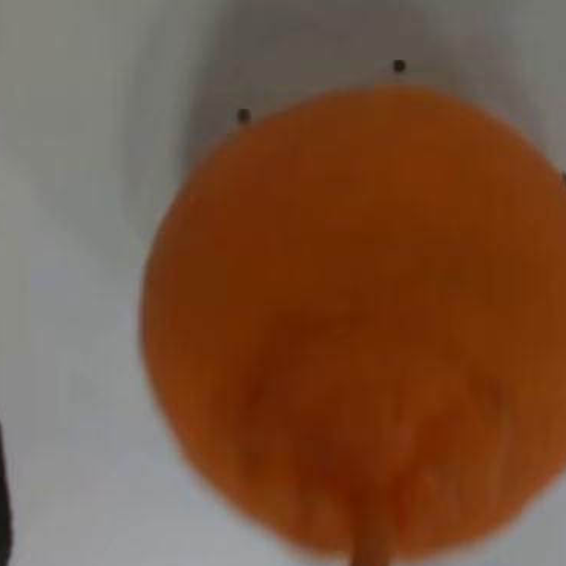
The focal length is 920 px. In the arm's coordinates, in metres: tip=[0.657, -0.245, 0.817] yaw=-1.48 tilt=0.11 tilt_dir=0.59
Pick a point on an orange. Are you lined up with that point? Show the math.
Orange: at (378, 315)
Going straight down, the gripper lands at: (359, 429)
Error right in the image ≈ 0.002 m
Error up in the image ≈ 0.013 m
Image right, in the arm's axes = (cos(yaw), sin(yaw)) = (cos(-1.48), sin(-1.48)) = (0.091, -0.996)
Image up, in the arm's axes = (-sin(yaw), cos(yaw)) = (0.996, 0.091)
Move = error right * image right + error up * image up = 0.002 * (0.091, -0.996) + 0.013 * (0.996, 0.091) = (0.013, -0.001) m
New position = tip + move = (0.657, -0.245) + (0.013, -0.001) = (0.670, -0.246) m
Distance to move = sqrt(0.013^2 + (-0.001)^2) = 0.013 m
Lined up (within 0.02 m)? 0.013 < 0.02, so yes
